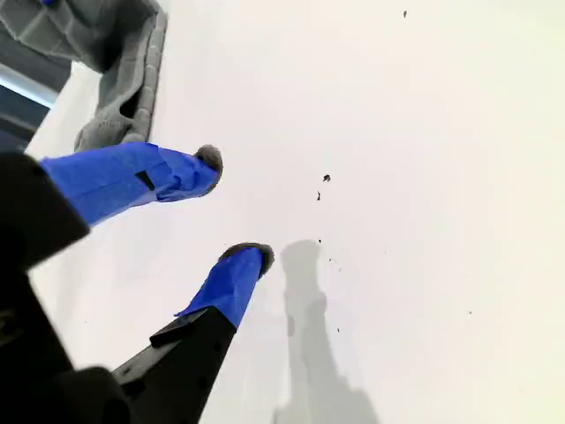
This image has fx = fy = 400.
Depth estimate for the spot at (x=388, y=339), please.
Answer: 5.2 in
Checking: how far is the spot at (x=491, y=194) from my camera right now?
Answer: 4.9 in
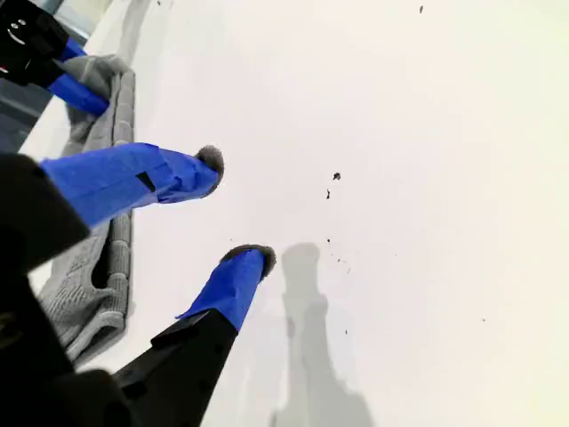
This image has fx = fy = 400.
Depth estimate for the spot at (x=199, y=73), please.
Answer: 12.0 in
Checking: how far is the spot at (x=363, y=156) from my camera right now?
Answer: 6.5 in
